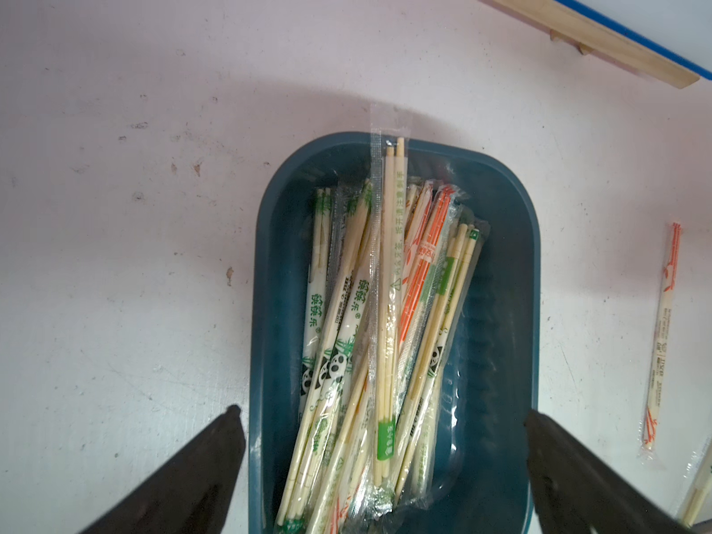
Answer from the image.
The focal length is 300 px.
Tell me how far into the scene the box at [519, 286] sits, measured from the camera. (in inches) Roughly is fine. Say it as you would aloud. seven inches
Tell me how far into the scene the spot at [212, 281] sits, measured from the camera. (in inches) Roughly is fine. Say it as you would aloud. eight inches
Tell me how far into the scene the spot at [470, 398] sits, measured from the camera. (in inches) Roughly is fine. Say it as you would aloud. nine inches
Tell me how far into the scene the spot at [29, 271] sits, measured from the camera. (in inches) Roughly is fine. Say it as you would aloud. seven inches
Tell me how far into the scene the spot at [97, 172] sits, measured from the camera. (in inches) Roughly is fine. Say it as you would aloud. seven inches
